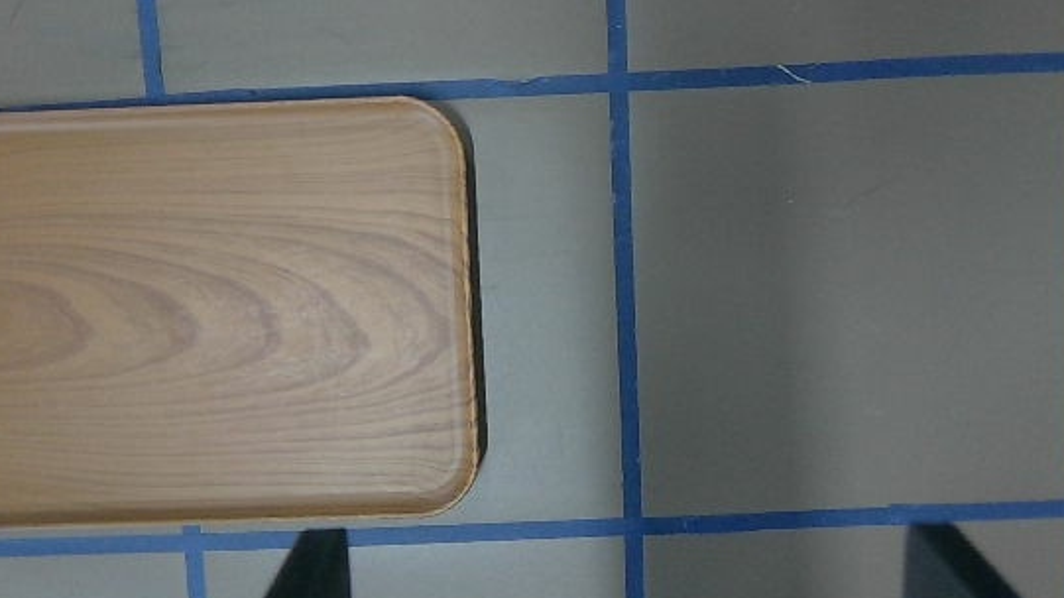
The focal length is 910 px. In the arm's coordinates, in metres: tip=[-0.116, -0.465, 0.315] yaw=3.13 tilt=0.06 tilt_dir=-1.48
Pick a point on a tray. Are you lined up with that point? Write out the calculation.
Tray: pixel (193, 311)
Where the gripper would land: (582, 297)
Error right in the image ≈ -0.209 m
Error up in the image ≈ -0.003 m
Image right, in the arm's axes = (cos(yaw), sin(yaw)) = (cos(3.13), sin(3.13)) = (-1.000, 0.012)
Image up, in the arm's axes = (-sin(yaw), cos(yaw)) = (-0.012, -1.000)
Move = error right × image right + error up × image up = -0.209 × (-1.000, 0.012) + (-0.003) × (-0.012, -1.000) = (0.209, 0.000) m
Goal = tip + move = (-0.116, -0.465) + (0.209, 0.000) = (0.093, -0.465) m
Length of the move = √(0.209² + 0.000²) = 0.209 m
Lined up (within 0.02 m)? 0.209 ≥ 0.02, so no
